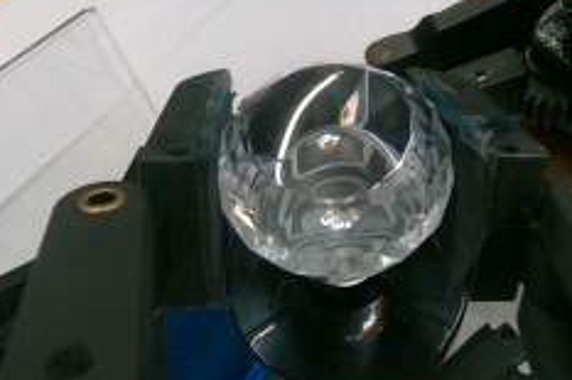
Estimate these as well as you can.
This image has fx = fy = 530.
Input: would the faceted crystal knob be more than 2 centimeters across
Yes or no?
Output: Yes.
